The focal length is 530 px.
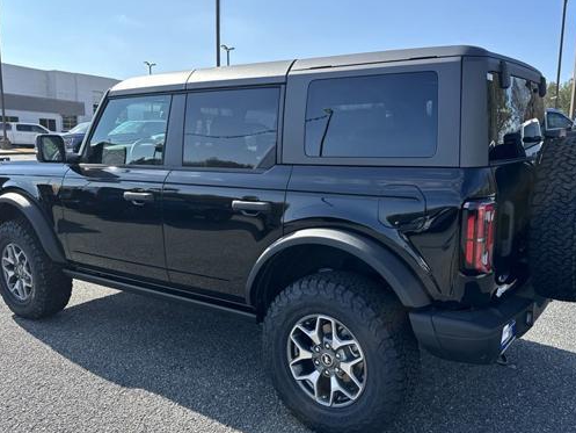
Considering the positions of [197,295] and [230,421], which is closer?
[230,421]

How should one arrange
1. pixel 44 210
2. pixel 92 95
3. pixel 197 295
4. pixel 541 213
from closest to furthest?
pixel 541 213
pixel 197 295
pixel 44 210
pixel 92 95

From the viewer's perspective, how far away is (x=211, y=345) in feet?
13.1

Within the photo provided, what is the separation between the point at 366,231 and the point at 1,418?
2.29 metres

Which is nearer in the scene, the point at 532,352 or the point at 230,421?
the point at 230,421

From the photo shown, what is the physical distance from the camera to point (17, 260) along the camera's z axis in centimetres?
451

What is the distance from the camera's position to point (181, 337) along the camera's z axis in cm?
414

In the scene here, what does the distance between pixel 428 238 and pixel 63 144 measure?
3.11 m

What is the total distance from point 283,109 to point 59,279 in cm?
256

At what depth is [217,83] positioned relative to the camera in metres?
3.38

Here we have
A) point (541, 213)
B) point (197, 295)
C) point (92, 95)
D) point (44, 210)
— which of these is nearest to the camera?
point (541, 213)

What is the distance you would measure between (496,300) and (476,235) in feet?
1.57

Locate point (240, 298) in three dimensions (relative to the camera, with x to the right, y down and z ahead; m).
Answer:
(-0.30, 0.51, 3.29)

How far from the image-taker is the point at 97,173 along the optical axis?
392 centimetres

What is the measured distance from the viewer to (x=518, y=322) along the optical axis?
265 centimetres

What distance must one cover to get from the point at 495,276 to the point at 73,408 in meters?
2.48

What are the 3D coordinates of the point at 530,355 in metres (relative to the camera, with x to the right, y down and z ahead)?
(1.76, 1.01, 3.71)

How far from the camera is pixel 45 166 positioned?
14.3 ft

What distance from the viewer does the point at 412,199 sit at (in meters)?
2.48

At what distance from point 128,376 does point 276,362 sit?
116 centimetres

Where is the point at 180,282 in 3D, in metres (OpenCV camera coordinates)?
(-0.72, 0.44, 3.55)

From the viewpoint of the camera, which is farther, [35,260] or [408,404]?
[35,260]

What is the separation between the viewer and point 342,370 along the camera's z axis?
2744mm
